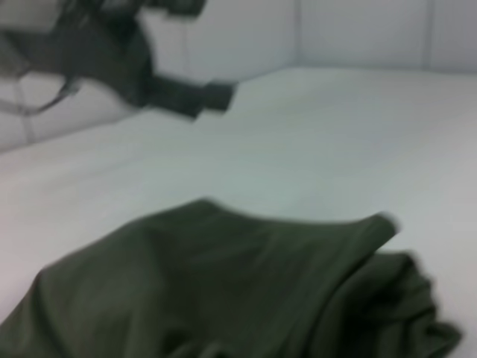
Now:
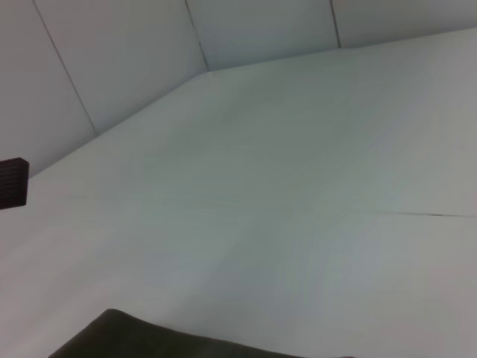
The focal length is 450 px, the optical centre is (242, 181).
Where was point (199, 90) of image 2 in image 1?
[288, 76]
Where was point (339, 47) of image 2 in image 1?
[425, 68]
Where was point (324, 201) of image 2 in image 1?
[377, 172]
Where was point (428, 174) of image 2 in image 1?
[469, 171]
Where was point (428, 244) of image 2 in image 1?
[451, 211]
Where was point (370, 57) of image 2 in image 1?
[451, 82]
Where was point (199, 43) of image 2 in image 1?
[298, 37]
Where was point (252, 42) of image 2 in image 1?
[346, 46]
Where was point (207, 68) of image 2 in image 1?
[299, 61]
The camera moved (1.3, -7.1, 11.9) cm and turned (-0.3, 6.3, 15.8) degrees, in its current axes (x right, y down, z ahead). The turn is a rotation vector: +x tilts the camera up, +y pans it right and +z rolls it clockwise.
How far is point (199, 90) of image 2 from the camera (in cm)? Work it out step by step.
Match in image 1: (288, 76)
Lens distortion: small
Without the rotation = (288, 76) rotated by (0.3, -6.3, -15.8) degrees = (208, 72)
Shift in y = 72 - 90 = -18 px
Pixels from centre = 72 - 181 = -109 px
Depth = (focal length * move down - pixels from centre * move ahead) / shift = (450 * (-7.1) - (-109) * 11.9) / (-18) = (-3195 - (-1297.1)) / (-18) = -1897.9 / (-18) = 105.4 cm
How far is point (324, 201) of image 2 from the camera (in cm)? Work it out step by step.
Match in image 1: (377, 172)
Lens distortion: small
Without the rotation = (377, 172) rotated by (0.3, -6.3, -15.8) degrees = (318, 141)
Shift in y = 141 - 201 = -60 px
Pixels from centre = 141 - 181 = -40 px
Depth = (focal length * move down - pixels from centre * move ahead) / shift = (450 * (-7.1) - (-40) * 11.9) / (-60) = (-3195 - (-476)) / (-60) = -2719 / (-60) = 45.3 cm
